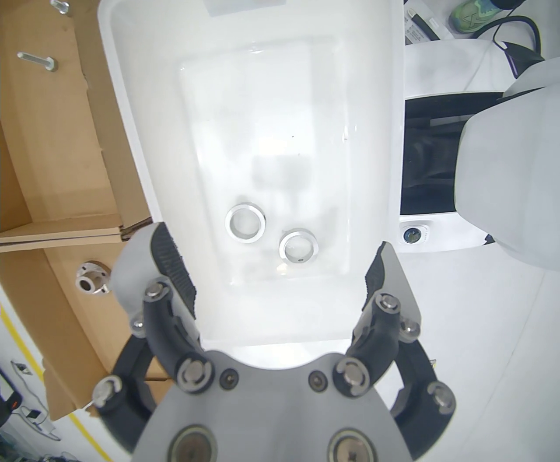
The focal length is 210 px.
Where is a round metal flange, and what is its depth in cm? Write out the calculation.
Location: (298, 247)
Endpoints: (279, 246), (318, 246)
Apparent span = 318 - 279 = 39 px
Physical span: about 4.8 cm
Distance from the camera = focal length * physical span / apparent span = 210 * 4.8 / 39 = 25.8 cm
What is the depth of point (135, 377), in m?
0.069
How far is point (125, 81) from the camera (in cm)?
21.5
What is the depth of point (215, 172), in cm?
24.7
